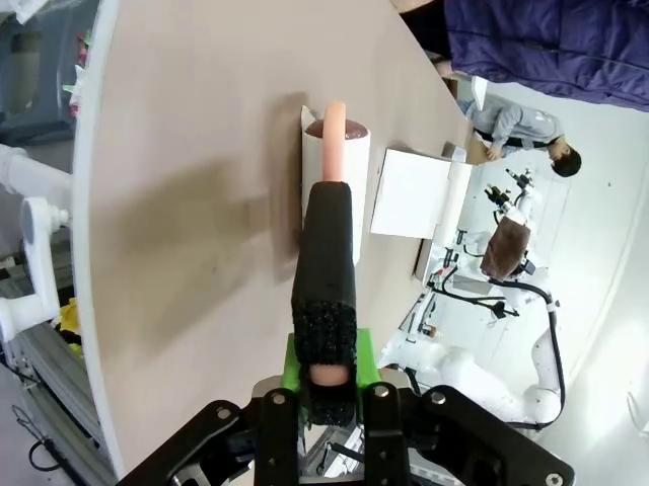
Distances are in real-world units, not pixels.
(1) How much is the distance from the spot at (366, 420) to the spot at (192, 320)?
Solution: Roughly 12.7 cm.
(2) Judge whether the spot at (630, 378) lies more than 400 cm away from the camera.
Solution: no
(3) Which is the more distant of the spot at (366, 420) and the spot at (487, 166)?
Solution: The spot at (487, 166), by depth.
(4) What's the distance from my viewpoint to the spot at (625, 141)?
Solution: Somewhere near 289.0 cm.
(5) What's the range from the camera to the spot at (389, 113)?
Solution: The depth is 37.6 cm.
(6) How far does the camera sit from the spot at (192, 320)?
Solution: Maybe 19.1 cm.
